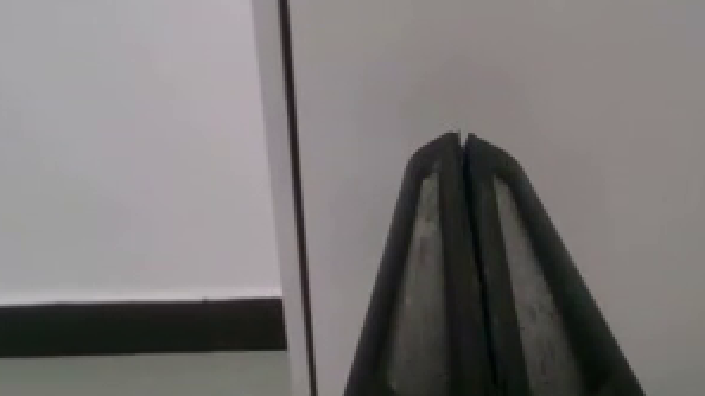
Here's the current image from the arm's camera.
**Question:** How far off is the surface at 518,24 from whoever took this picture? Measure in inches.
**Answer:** roughly 11.2in

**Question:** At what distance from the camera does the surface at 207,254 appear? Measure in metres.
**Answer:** roughly 0.749m

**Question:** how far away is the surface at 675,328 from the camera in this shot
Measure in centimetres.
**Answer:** roughly 40.4cm

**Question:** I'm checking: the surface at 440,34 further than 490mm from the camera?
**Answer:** no

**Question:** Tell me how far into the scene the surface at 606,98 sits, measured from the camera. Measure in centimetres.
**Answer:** roughly 30.8cm

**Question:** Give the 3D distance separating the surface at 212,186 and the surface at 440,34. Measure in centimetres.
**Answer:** roughly 44.4cm

